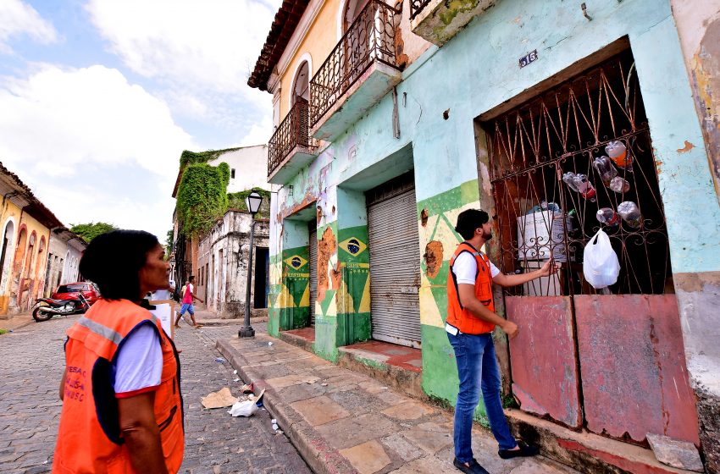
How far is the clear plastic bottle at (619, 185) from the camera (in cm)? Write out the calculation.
Opposite edges: (609, 185), (629, 185)
Physical size ≈ 16.0 cm
Size in the image = 629 − 609 = 20 px
Focal length ≈ 350 px
Distance from the camera = focal length × physical size ÷ size in the image = 350 × 16.0 ÷ 20 = 280.0 cm
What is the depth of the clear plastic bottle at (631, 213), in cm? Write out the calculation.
Opposite edges: (622, 201), (640, 227)
Physical size ≈ 23.5 cm
Size in the image = √((640 − 622)² + (227 − 201)²) = 32 px
Distance from the camera = focal length × physical size ÷ size in the image = 350 × 23.5 ÷ 32 = 257.0 cm
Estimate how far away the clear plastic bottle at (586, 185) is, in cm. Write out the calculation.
Opposite edges: (576, 174), (594, 201)
Physical size ≈ 27.2 cm
Size in the image = √((594 − 576)² + (201 − 174)²) = 32 px
Distance from the camera = focal length × physical size ÷ size in the image = 350 × 27.2 ÷ 32 = 297.5 cm
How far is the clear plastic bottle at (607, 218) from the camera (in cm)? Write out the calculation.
Opposite edges: (596, 217), (618, 217)
Physical size ≈ 17.6 cm
Size in the image = 618 − 596 = 22 px
Distance from the camera = focal length × physical size ÷ size in the image = 350 × 17.6 ÷ 22 = 280.0 cm
